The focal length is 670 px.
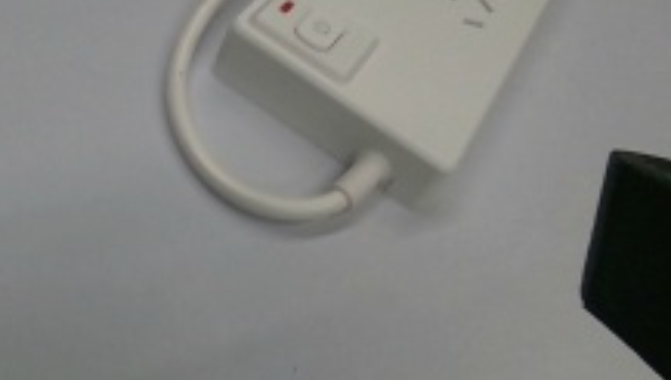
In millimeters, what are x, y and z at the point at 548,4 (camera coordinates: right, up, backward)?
(95, 85, -322)

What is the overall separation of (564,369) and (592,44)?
0.158m

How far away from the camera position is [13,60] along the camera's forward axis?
203mm

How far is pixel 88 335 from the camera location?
171 mm

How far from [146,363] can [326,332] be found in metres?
0.053

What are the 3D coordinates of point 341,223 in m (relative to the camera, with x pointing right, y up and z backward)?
(0.001, -0.011, -0.219)

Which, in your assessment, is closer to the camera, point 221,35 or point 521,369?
point 521,369

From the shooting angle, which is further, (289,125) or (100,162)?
(289,125)

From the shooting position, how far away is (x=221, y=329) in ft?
0.611

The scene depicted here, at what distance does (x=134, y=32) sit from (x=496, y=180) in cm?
14.0

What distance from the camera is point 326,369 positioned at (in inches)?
7.58

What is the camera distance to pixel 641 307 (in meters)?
0.094

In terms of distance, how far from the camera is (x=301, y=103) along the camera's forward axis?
222mm

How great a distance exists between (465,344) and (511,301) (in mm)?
25

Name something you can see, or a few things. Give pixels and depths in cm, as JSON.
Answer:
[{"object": "strip", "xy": [415, 1], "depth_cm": 25.2}]

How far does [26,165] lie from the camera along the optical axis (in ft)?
0.615

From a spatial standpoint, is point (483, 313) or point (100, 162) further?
point (483, 313)

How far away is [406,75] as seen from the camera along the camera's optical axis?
230 millimetres
